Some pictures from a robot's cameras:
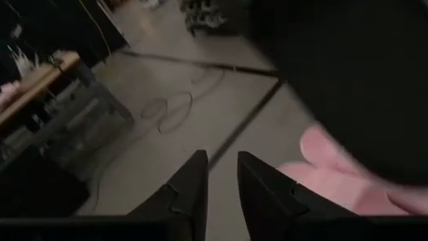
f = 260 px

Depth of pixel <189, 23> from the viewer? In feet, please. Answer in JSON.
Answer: {"value_ft": 10.7}
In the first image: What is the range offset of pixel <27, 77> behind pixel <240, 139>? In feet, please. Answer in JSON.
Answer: {"value_ft": 1.5}
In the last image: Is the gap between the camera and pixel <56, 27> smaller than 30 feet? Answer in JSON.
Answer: {"value": true}
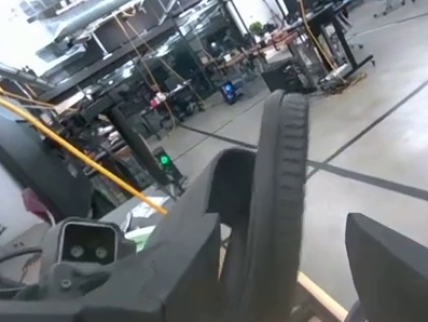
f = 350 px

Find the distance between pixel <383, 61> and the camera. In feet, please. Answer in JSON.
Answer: {"value_ft": 13.9}
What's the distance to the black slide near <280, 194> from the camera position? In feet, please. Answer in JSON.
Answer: {"value_ft": 0.4}
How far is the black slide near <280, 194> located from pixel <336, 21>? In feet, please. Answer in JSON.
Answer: {"value_ft": 15.1}
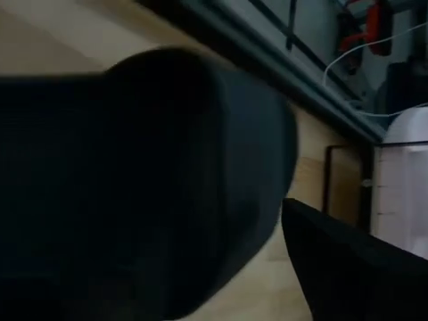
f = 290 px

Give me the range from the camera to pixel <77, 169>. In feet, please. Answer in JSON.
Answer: {"value_ft": 0.3}
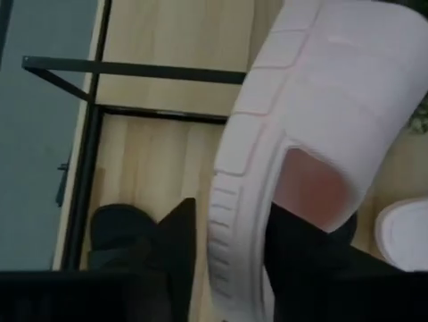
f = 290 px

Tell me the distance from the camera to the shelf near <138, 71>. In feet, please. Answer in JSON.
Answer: {"value_ft": 0.8}
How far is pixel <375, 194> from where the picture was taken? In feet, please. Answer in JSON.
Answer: {"value_ft": 1.3}
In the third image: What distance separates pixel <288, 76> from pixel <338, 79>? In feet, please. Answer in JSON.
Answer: {"value_ft": 8.1}
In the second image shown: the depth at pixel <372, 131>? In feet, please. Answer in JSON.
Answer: {"value_ft": 9.6}
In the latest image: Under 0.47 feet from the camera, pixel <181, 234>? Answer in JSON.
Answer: {"value": true}
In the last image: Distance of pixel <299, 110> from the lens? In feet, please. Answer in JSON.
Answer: {"value_ft": 0.3}
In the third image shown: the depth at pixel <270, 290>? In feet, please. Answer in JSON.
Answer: {"value_ft": 0.7}
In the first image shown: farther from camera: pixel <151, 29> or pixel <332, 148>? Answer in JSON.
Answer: {"value": "pixel <151, 29>"}
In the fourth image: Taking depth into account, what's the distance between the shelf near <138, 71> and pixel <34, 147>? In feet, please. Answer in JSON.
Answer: {"value_ft": 4.4}
